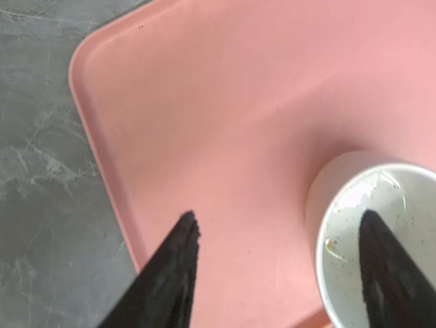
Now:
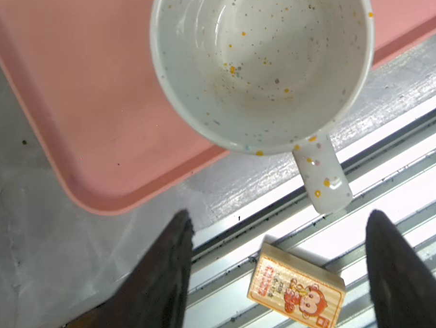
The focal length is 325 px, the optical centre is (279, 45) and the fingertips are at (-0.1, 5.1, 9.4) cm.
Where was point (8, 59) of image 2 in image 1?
[128, 228]
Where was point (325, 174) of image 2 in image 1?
out of view
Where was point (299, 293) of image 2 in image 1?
out of view
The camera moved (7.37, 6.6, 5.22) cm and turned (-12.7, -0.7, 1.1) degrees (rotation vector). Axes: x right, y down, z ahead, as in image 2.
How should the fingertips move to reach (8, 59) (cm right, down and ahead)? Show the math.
Match in image 1: (128, 228)
Lens distortion: small
With the camera's turn undone = (128, 228) rotated by (12.7, 0.7, -1.1) degrees = (149, 144)
Parallax in x = 149 − 8 = 141 px
Pixels from centre = 149 − 279 = -130 px
Depth = (focal length × move right − pixels from centre × move ahead) / parallax = (325 × 7.37 − (-130) × 5.22) / 141 = (2395.25 − (-678.6)) / 141 = 3073.85 / 141 = 21.8 cm
Right of the camera = (x − centre x) × depth / focal length = (8 − 279) × 21.8 / 325 = -18.2 cm
Down from the camera = (y − centre y) × depth / focal length = (59 − 45) × 21.8 / 325 = 0.9 cm
Offset = (right, down, depth) − fingertips = (-18.2, 0.9, 21.8) − (-0.1, 5.1, 9.4) = (-18.1, -4.2, 12.4) cm
Is that point where the fingertips would close? no
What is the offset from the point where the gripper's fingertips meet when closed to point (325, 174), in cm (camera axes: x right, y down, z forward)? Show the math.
Match in image 1: out of view, so can't triangulate
Estimated depth ≈ 13.8 cm
Right of the camera ≈ 2.0 cm
Down from the camera ≈ 5.1 cm
Offset = (right, down, depth) − fingertips = (2.0, 5.1, 13.8) − (-0.1, 5.1, 9.4) = (2.1, 0.0, 4.4) cm
Is that point where the fingertips would close? no
